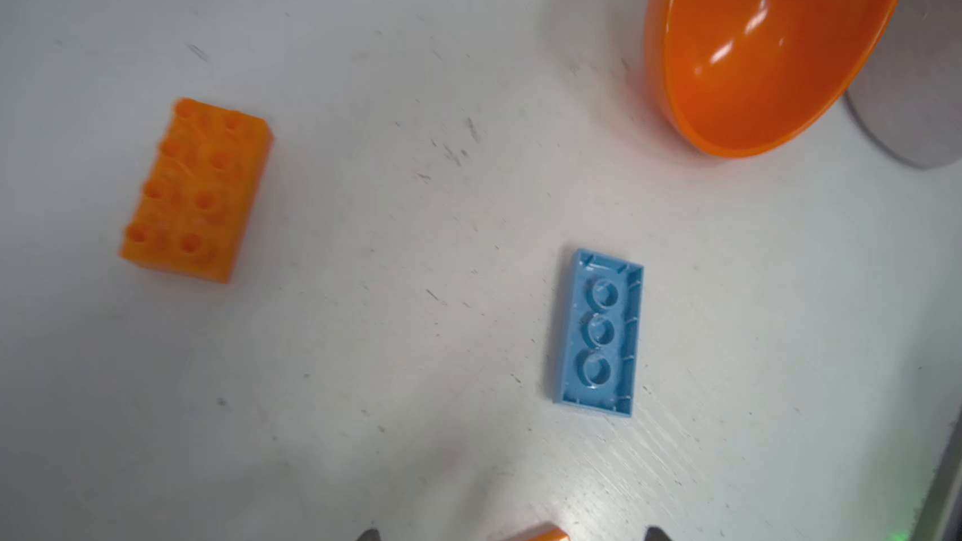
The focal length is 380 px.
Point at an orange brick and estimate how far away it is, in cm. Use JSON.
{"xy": [187, 228], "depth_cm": 13.7}
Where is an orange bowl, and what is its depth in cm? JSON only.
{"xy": [764, 32], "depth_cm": 18.8}
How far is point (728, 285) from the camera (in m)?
0.190
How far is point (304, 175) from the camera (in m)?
0.158
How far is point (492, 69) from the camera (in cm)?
18.9
